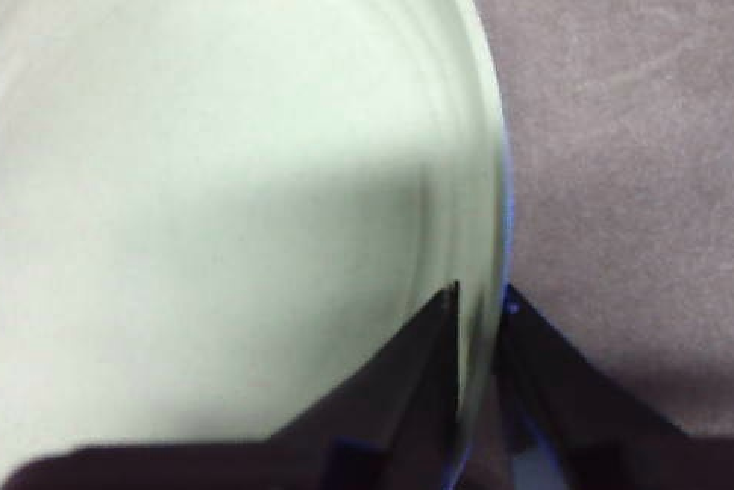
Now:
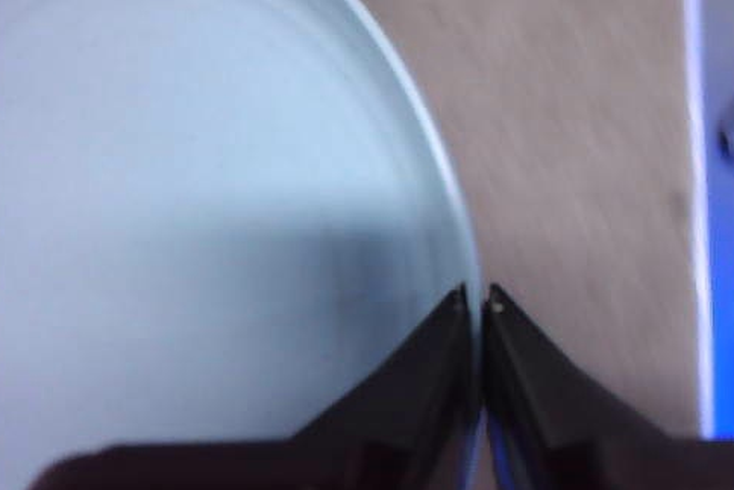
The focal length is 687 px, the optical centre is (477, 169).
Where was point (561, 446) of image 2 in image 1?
on the gripper
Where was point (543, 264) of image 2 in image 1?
[637, 173]
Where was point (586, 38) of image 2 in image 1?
out of view
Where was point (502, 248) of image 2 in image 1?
[584, 163]
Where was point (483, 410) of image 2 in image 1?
on the gripper
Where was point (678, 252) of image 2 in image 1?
out of view
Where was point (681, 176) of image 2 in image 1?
out of view
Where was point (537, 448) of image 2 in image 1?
on the gripper
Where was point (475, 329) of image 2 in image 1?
on the gripper
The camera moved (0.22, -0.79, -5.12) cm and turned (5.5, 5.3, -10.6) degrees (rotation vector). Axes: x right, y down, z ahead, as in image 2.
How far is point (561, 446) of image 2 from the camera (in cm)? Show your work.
Match in image 1: it moves with the camera, so can't triangulate
Depth ≈ 7.1 cm
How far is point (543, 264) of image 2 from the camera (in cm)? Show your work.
Match in image 1: (637, 173)
Lens distortion: small
Without the rotation = (637, 173) rotated by (-5.5, -5.3, 10.6) degrees = (563, 262)
Disparity in x = 563 − 543 = 20 px
Pixels from centre = 563 − 477 = 86 px
Depth = (focal length × move right − pixels from centre × move ahead) / disparity = (687 × 0.22 − 86 × (-5.12)) / 20 = (151.14 − (-440.32)) / 20 = 591.46 / 20 = 29.6 cm
